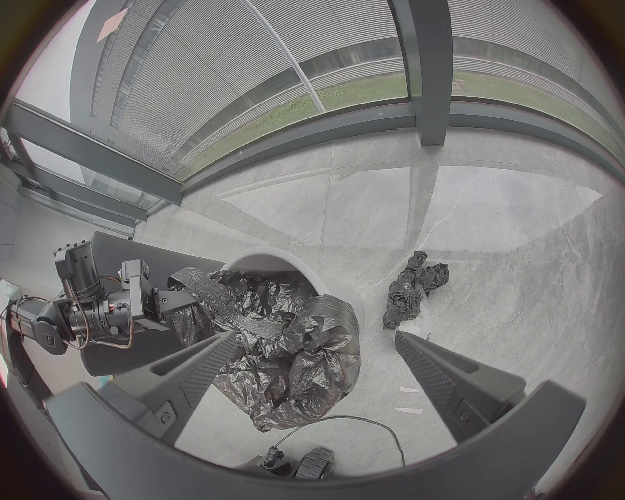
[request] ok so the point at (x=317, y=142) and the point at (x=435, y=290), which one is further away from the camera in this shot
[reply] The point at (x=317, y=142).
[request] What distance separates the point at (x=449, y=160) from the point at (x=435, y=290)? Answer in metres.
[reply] 0.336 m.
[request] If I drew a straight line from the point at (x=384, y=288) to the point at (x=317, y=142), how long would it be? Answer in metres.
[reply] 0.521 m.
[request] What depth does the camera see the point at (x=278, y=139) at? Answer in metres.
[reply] 0.577 m.
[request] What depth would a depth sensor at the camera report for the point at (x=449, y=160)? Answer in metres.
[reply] 0.332 m.
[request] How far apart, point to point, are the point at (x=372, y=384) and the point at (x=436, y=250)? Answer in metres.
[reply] 0.335 m.
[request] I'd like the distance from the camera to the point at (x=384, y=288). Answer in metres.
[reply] 0.352 m.
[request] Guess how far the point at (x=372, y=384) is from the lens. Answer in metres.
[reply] 0.305 m.
